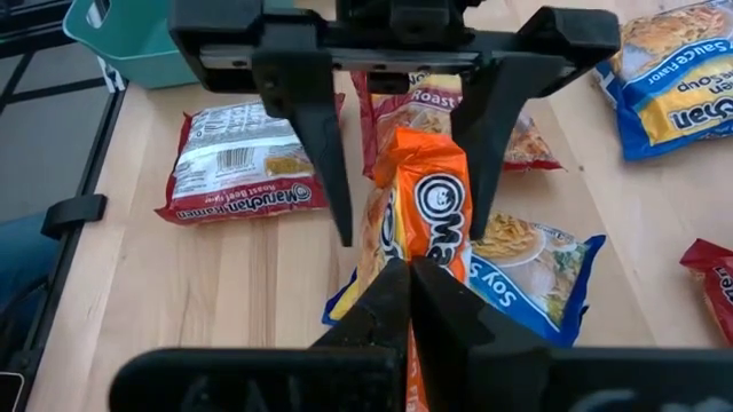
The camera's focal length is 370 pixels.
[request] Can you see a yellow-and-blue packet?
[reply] Yes
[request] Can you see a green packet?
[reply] No
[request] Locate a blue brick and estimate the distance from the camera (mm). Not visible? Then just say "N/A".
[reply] N/A
